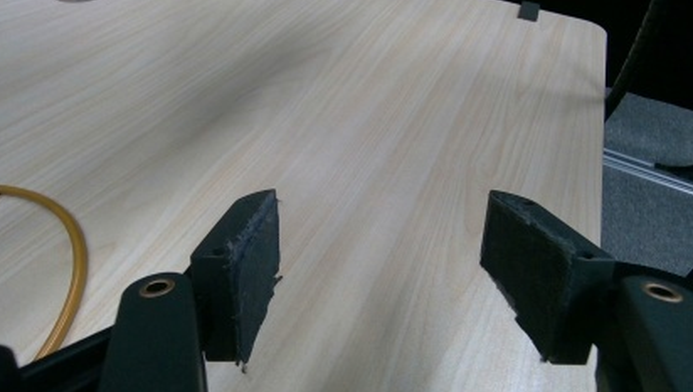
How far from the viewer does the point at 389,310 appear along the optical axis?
0.179 m

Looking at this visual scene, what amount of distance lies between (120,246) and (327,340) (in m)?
0.120

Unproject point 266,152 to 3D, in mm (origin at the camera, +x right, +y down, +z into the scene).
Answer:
(-53, -29, 245)

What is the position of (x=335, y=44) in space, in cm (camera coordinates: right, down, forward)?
(-1.0, -14.2, 34.2)

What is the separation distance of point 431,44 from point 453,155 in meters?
0.156

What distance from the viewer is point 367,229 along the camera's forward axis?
0.210 meters

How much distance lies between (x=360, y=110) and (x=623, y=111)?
1.627 meters

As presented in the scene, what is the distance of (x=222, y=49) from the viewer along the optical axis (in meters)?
0.326

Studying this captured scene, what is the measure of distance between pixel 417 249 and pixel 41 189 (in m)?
0.222

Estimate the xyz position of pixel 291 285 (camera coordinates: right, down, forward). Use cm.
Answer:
(-2.8, 4.5, 18.5)

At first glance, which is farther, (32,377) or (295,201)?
(295,201)

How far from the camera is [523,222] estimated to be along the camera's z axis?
82 millimetres

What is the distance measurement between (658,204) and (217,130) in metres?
1.397

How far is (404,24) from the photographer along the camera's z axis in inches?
14.87

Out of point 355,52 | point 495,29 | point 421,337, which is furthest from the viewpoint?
point 495,29

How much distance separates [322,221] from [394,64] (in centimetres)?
18.3

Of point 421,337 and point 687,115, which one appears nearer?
point 421,337

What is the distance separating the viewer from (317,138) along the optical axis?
256 millimetres

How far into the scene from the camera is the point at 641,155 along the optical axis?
128.2 centimetres

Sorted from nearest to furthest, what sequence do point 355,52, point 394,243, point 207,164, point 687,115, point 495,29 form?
point 394,243
point 207,164
point 355,52
point 495,29
point 687,115

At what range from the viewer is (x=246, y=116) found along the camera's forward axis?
268 mm

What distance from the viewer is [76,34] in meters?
0.329

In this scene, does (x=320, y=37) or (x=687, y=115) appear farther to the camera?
(x=687, y=115)
